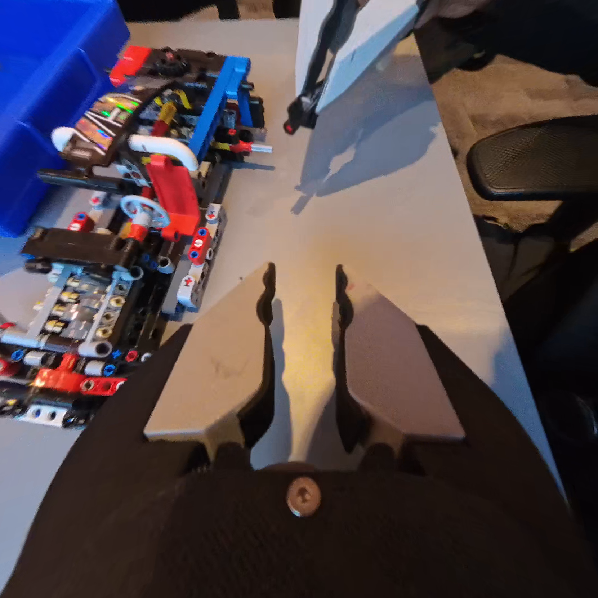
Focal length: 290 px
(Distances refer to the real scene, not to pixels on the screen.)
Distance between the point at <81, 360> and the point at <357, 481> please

15.1 cm

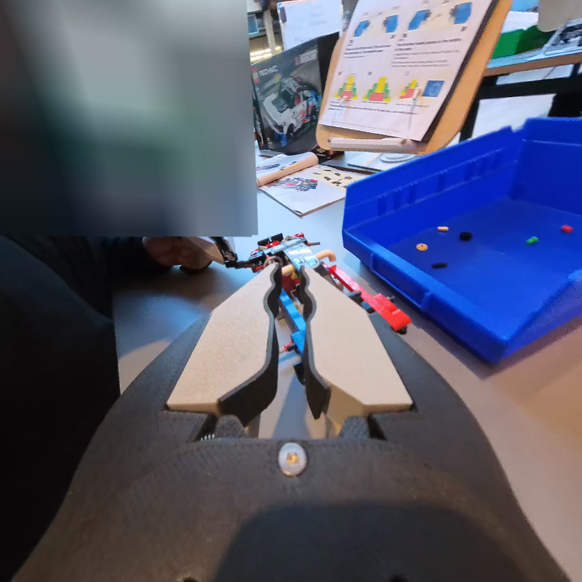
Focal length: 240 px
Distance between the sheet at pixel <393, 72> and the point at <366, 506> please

64.9 cm

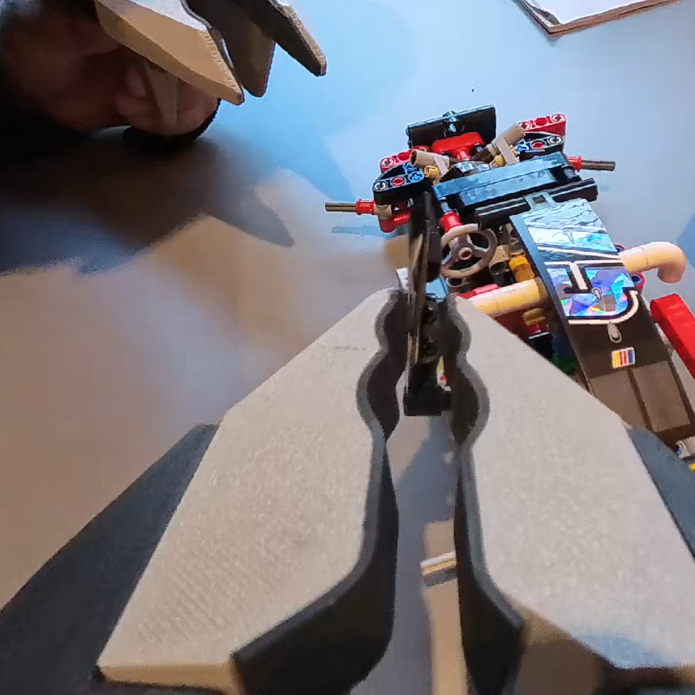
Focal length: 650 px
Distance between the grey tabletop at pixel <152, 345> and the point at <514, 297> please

16.9 cm

